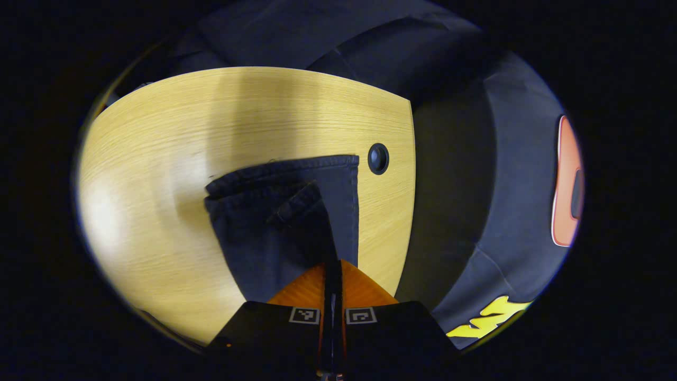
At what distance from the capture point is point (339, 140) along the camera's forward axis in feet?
0.713

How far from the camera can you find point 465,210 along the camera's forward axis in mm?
256

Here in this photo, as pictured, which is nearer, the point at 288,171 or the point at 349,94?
the point at 288,171

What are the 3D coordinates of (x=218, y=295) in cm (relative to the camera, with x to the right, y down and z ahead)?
(-16.1, 15.5, 14.4)

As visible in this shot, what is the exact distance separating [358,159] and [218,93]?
0.207 meters

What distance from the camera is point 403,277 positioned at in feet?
1.491

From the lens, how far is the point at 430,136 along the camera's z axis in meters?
0.298

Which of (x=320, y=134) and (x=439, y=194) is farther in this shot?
(x=439, y=194)

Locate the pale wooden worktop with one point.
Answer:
[159,138]

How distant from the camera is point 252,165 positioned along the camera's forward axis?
0.512ft

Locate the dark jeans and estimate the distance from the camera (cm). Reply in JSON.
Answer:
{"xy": [285, 223], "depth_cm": 17.9}

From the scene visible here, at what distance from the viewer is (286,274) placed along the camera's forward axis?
0.184m

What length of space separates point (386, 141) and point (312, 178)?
0.541 feet

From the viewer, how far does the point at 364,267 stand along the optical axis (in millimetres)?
322

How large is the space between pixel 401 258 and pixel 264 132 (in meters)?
0.472

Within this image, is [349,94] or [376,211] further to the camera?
[376,211]

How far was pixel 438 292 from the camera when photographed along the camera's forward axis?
31.3 centimetres

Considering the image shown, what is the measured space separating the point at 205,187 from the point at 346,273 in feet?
0.515

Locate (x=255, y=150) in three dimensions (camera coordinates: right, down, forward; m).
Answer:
(-0.085, -0.051, 0.154)
